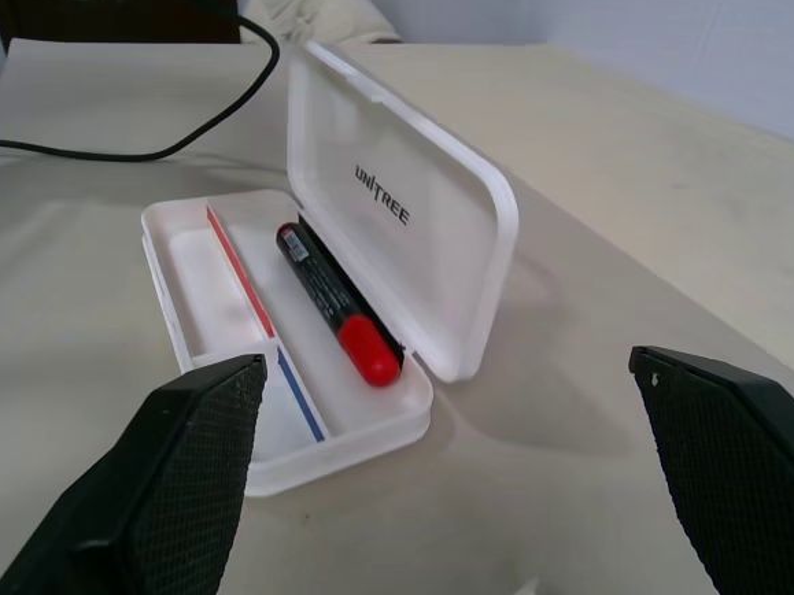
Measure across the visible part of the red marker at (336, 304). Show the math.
Real span ≈ 1.5 cm
Edge pixels: (323, 314), (351, 294)
Apparent span = sqrt((351 - 323)^2 + (314 - 294)^2) = 34 px
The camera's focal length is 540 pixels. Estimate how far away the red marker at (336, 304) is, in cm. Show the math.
Depth = focal length * real span / apparent span = 540 * 1.5 / 34 = 23.8 cm
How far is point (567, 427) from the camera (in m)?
0.22
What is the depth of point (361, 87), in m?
0.20
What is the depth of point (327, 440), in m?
0.17
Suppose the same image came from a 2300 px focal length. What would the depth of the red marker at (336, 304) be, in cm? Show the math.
Depth = focal length * real span / apparent span = 2300 * 1.5 / 34 = 101.5 cm
